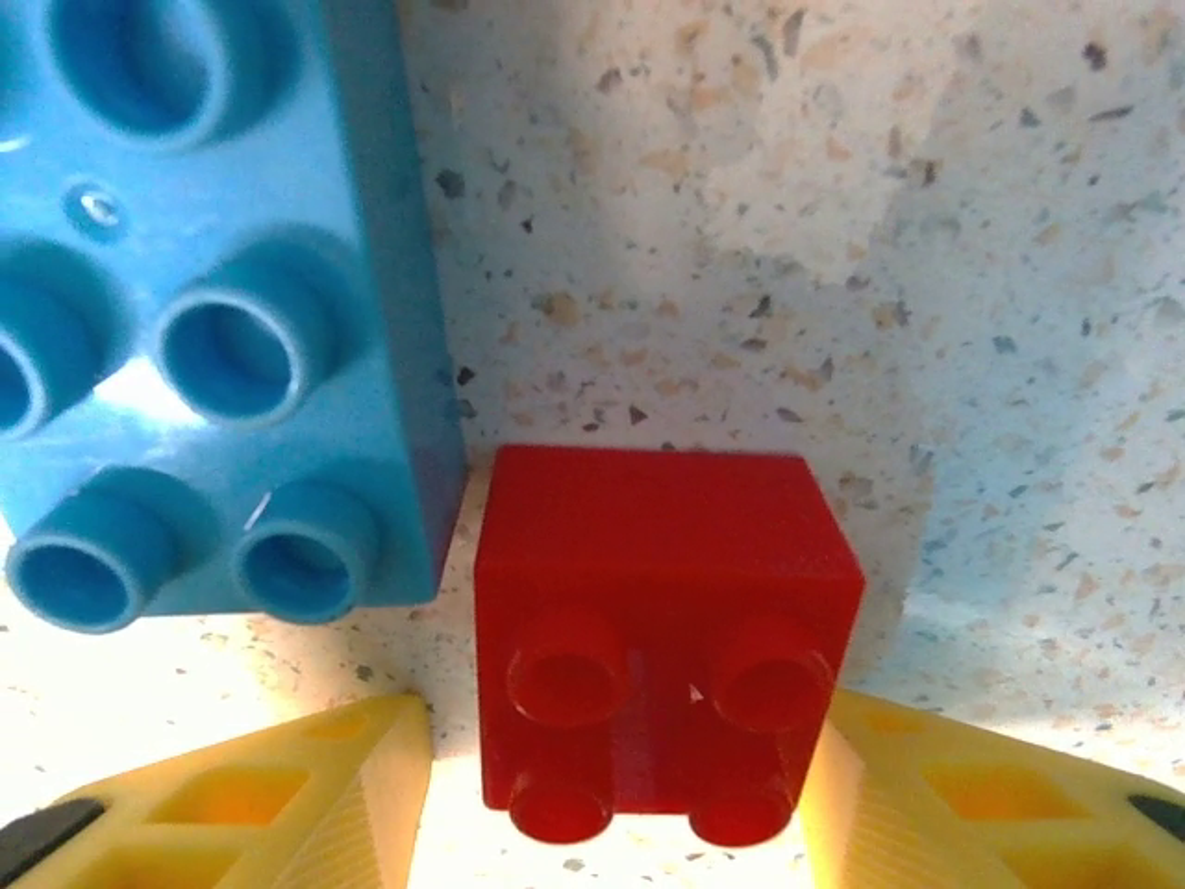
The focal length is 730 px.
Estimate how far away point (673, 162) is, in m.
0.060
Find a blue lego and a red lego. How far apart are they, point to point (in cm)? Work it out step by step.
Blue lego: pixel (204, 297), depth ≈ 4.3 cm
Red lego: pixel (658, 612), depth ≈ 6.0 cm
Difference across the image ≈ 3.6 cm
Depth difference = 6.0 - 4.3 = 1.7 cm
Straight-line distance = √(difference across the image² + depth difference²) = √(3.6² + 1.7²) = 4.0 cm
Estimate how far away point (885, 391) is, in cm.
7.1
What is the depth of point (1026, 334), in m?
0.068
